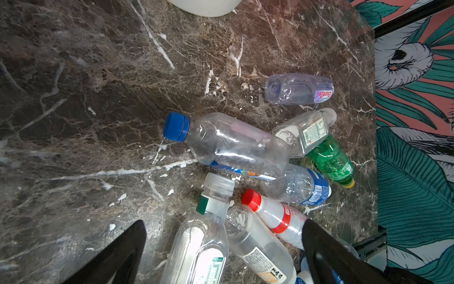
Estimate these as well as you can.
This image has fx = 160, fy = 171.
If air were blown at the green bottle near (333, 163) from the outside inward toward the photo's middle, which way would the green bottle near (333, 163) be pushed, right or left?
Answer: left
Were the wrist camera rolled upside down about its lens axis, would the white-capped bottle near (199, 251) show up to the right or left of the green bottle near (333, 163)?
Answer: right
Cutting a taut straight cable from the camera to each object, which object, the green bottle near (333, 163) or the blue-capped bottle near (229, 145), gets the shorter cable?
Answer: the blue-capped bottle
